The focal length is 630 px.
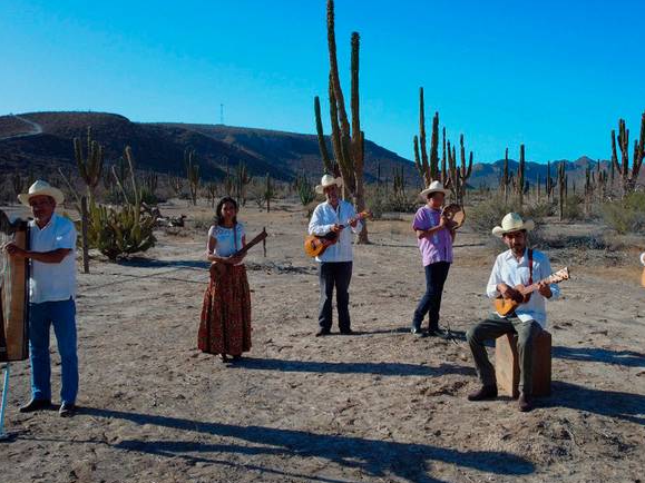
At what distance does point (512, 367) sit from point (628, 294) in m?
5.76

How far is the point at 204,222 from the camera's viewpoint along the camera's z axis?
75.7 feet

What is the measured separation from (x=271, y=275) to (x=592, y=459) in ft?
27.4

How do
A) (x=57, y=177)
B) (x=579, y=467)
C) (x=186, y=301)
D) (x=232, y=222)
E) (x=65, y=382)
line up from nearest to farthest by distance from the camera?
(x=579, y=467) < (x=65, y=382) < (x=232, y=222) < (x=186, y=301) < (x=57, y=177)

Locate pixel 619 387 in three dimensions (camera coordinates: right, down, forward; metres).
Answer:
(2.37, 1.17, 4.89)

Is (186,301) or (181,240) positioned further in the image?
(181,240)

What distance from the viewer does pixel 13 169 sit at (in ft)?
194

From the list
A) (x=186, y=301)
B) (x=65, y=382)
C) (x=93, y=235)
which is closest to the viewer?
(x=65, y=382)

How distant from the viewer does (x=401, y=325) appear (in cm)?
721

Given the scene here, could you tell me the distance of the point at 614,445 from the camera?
3.87m

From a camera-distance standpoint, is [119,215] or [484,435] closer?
[484,435]

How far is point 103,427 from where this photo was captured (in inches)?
173

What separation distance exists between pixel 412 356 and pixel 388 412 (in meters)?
1.34

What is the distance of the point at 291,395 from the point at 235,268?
4.71 ft

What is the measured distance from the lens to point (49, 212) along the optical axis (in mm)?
4611

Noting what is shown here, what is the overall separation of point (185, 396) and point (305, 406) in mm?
984

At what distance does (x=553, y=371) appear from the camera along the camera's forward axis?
537cm

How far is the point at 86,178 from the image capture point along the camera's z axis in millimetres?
17347

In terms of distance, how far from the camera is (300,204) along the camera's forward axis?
4354 centimetres

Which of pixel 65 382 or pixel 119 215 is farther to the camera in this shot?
pixel 119 215

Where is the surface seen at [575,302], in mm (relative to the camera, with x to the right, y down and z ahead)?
(3588, 862, 8759)

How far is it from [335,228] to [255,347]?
1.48m

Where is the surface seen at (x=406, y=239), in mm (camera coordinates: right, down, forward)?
(2488, -49, 18618)
